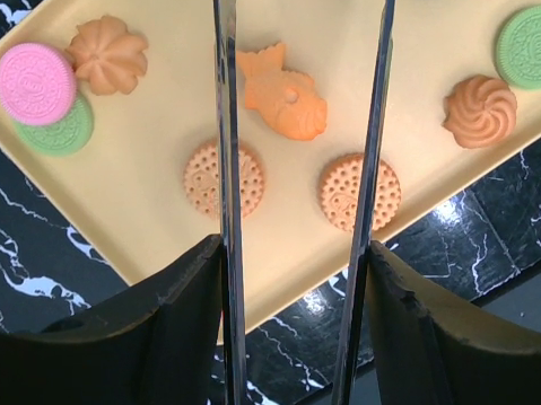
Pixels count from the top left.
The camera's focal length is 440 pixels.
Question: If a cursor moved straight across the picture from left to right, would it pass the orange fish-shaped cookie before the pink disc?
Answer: no

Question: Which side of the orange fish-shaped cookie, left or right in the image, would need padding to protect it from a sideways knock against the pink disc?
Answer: left

